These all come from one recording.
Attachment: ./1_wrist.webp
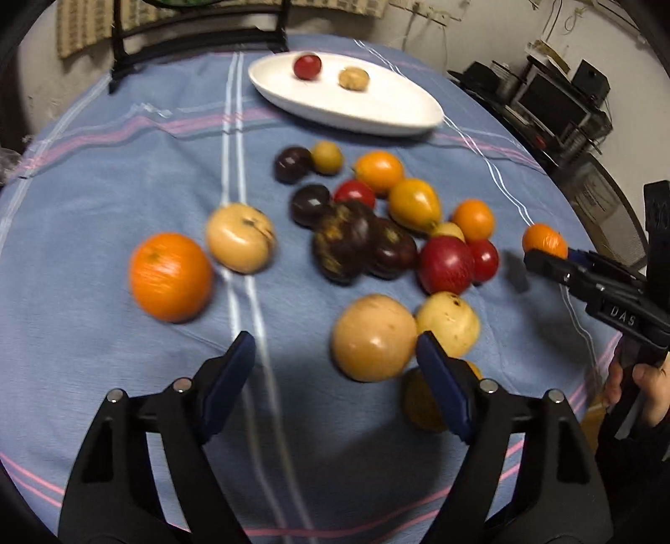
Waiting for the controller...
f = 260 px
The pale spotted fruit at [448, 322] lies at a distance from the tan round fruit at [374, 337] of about 42 millimeters.
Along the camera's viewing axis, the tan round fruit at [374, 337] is 112 millimeters out.
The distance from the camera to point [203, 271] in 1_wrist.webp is 115 millimeters.
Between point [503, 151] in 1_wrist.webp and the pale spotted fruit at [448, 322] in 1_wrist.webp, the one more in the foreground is the pale spotted fruit at [448, 322] in 1_wrist.webp.
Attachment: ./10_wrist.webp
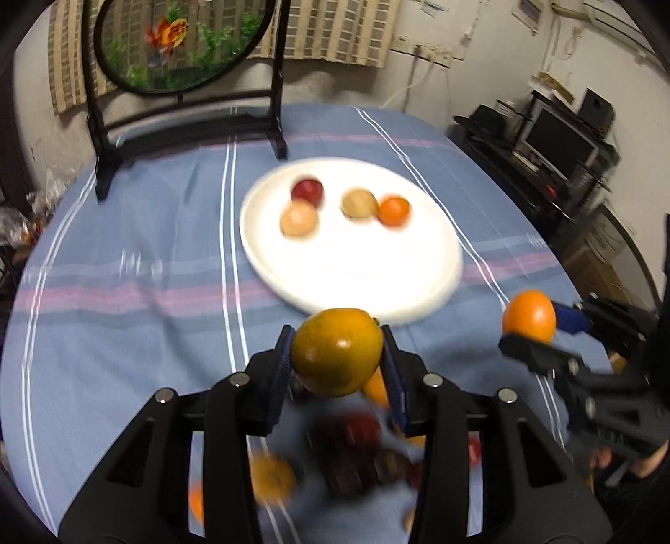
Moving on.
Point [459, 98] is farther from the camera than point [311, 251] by 753 millimeters.
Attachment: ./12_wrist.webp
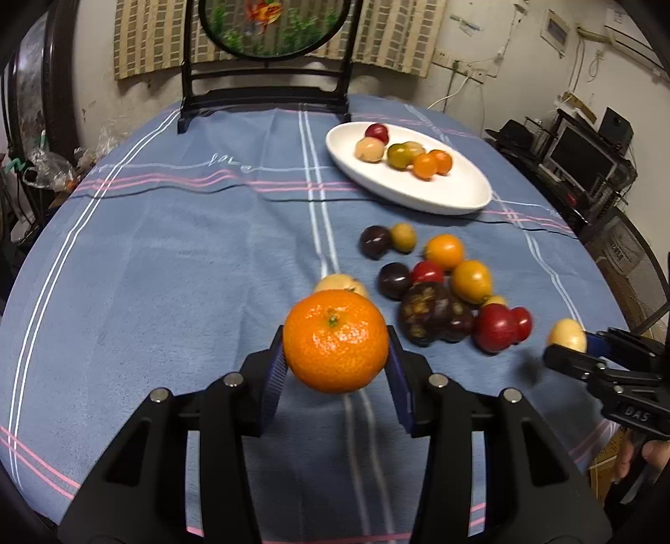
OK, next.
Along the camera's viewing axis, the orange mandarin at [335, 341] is 94 millimeters out.
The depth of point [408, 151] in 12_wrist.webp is 332 millimeters.
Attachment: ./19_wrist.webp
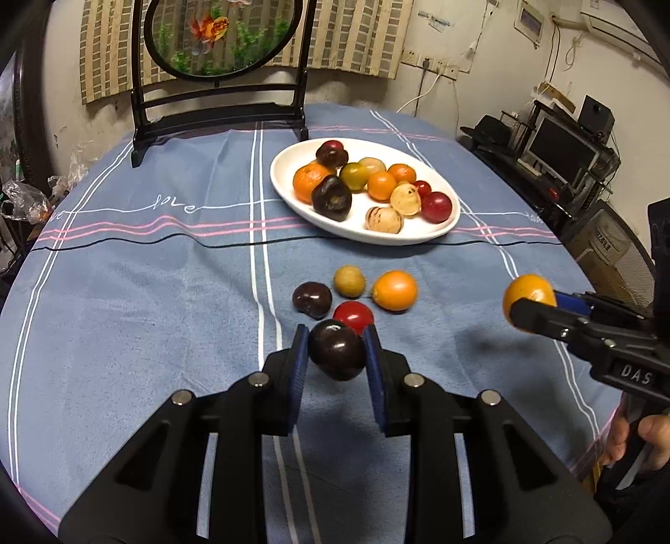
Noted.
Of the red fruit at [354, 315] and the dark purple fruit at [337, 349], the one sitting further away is the red fruit.
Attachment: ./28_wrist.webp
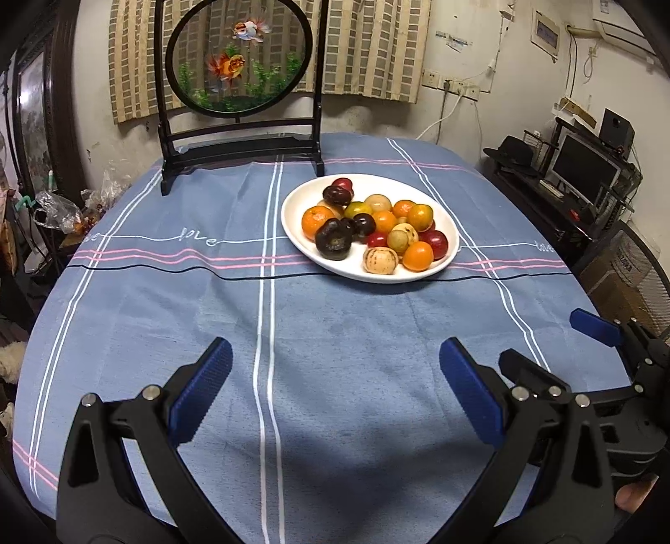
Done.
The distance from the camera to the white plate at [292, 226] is 339 millimeters.
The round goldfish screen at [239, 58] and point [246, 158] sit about 250 millimeters from each other.
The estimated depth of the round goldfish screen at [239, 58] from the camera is 357 millimeters.
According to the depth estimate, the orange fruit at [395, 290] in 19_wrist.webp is 209 millimeters from the camera.
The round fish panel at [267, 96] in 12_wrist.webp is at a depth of 448 millimeters.
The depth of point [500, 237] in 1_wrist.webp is 211 millimeters.
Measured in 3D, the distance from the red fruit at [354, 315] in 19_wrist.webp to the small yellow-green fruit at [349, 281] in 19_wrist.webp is 39 millimeters.
